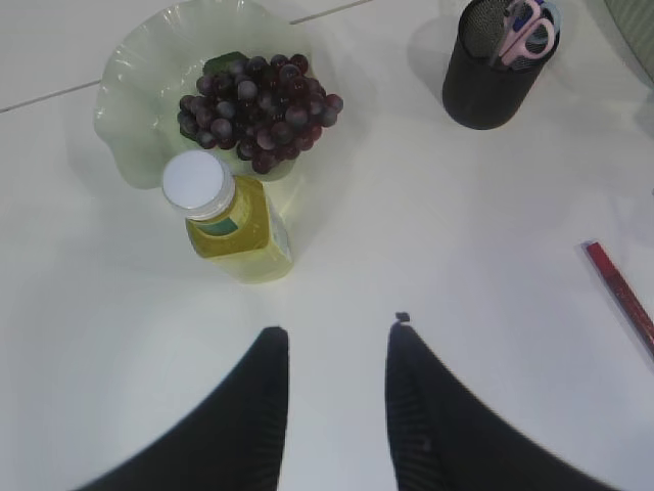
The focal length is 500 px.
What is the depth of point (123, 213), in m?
0.52
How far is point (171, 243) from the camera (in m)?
0.51
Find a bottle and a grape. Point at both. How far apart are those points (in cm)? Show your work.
Bottle: at (235, 229), depth ≈ 34.9 cm
Grape: at (298, 60), depth ≈ 46.1 cm
Gap across the image ≈ 15.9 cm
Depth gap = 46.1 − 34.9 = 11.2 cm
Distance = √(gap across the image² + depth gap²) = √(15.9² + 11.2²) = 19.4 cm
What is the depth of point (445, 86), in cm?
50.9
